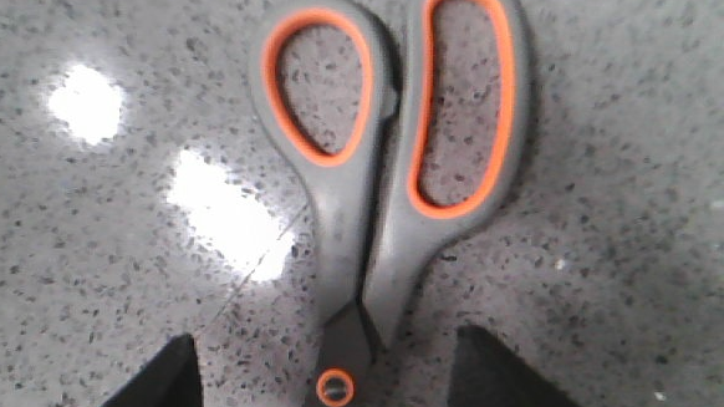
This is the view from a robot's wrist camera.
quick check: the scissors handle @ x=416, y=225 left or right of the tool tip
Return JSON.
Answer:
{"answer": "right"}
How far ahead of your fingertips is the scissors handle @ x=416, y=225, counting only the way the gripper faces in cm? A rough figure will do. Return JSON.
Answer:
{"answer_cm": 6}
